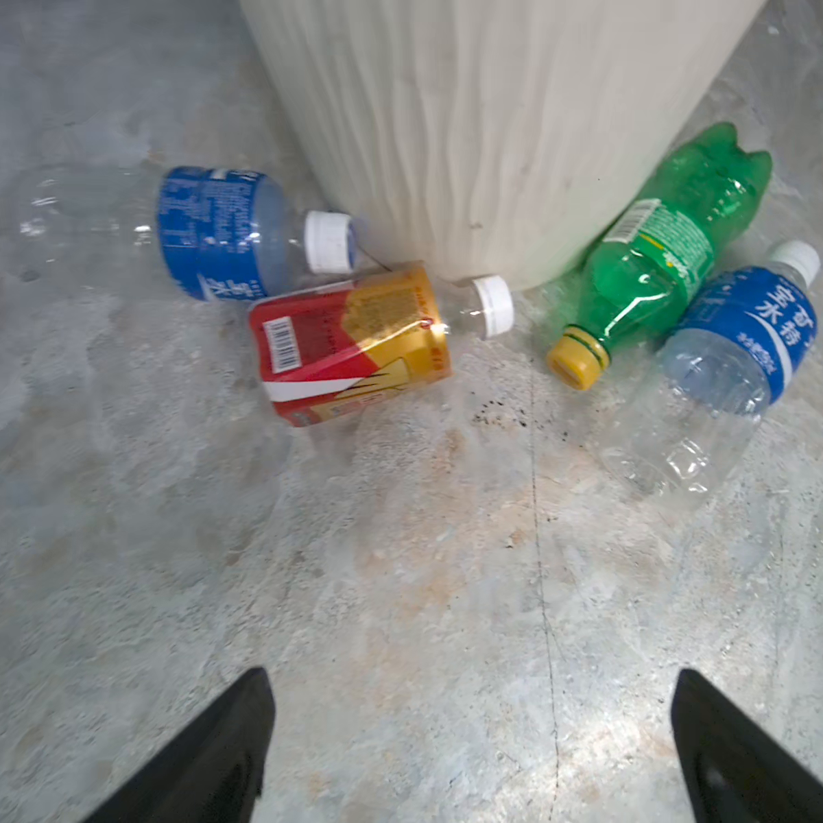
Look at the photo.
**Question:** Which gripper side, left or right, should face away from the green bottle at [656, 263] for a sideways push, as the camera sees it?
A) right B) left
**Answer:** B)

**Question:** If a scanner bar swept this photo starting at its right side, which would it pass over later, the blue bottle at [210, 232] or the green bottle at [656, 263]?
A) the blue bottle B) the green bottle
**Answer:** A)

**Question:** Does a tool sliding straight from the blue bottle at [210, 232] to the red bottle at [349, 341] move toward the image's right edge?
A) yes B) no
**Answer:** A)

